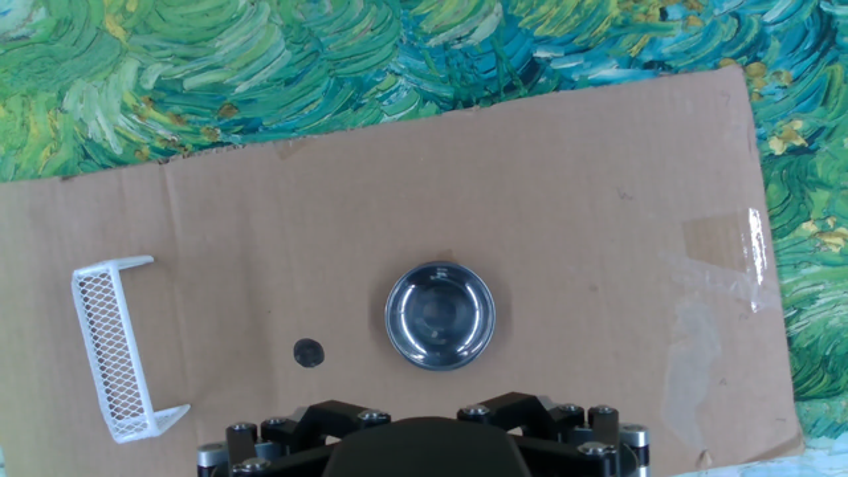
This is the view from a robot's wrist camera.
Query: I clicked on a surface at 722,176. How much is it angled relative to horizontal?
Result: 1 deg
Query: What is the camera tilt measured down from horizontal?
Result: 90 deg
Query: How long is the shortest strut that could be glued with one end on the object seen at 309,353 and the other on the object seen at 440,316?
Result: 5.1 centimetres
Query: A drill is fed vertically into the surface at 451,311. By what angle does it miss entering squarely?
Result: 4 deg
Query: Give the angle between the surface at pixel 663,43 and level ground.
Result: 0 deg
